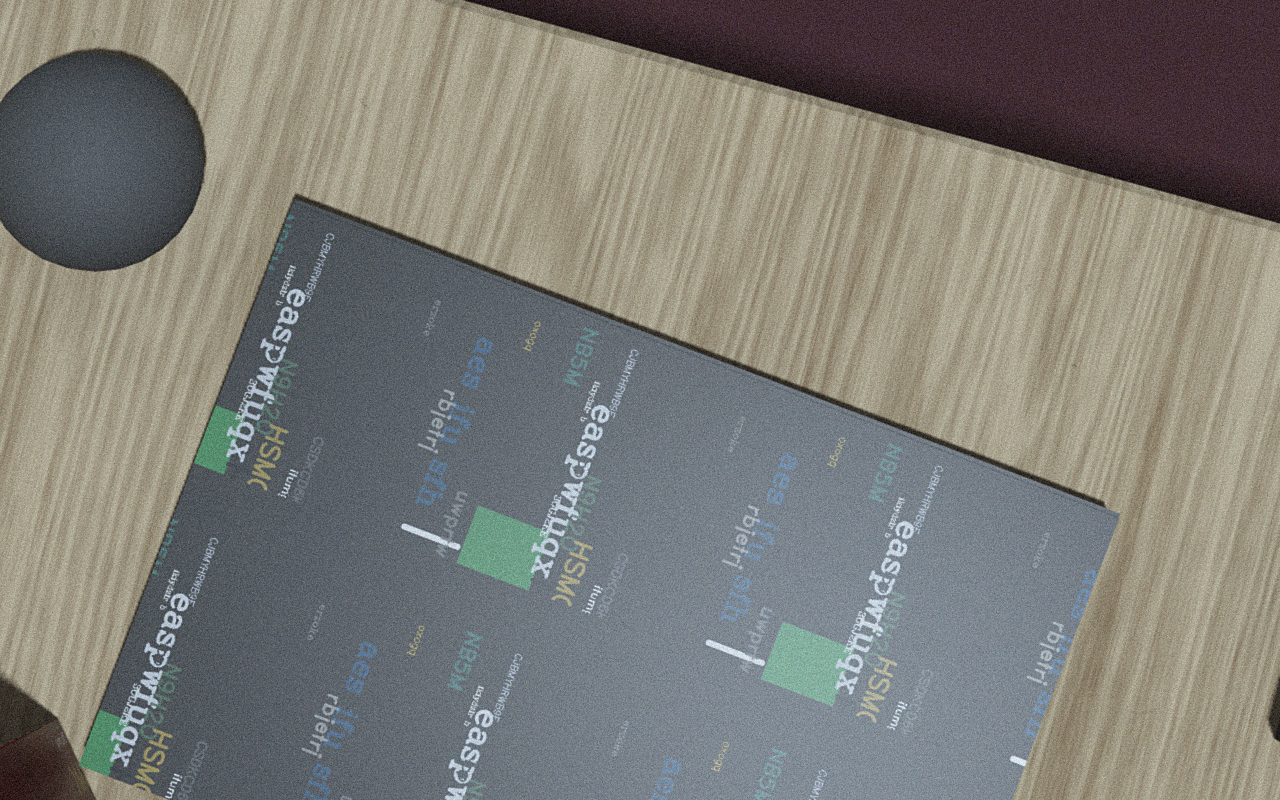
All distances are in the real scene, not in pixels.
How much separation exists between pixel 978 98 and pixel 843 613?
0.96 m

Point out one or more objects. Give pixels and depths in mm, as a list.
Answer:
- book (572, 567): 560 mm

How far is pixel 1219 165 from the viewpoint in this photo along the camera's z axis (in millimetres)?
1492

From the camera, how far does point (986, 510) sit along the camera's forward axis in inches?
22.03

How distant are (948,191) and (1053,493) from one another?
0.217ft

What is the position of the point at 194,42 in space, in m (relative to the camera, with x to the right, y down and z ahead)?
(-0.091, -0.073, 0.576)

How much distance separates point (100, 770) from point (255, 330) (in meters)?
0.09

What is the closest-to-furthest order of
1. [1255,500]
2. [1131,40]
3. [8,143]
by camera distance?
[8,143] < [1255,500] < [1131,40]

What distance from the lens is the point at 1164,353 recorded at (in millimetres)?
576

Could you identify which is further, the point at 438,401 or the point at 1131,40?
the point at 1131,40

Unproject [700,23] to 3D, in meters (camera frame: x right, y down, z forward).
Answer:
(0.032, -0.199, 1.492)

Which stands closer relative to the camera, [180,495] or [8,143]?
[8,143]

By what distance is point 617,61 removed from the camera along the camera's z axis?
57.6cm

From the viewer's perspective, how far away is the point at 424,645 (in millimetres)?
560

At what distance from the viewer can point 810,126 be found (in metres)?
0.58

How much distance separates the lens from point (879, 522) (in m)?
0.56

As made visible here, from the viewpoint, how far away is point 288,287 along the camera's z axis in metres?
0.56

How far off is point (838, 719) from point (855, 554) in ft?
0.11
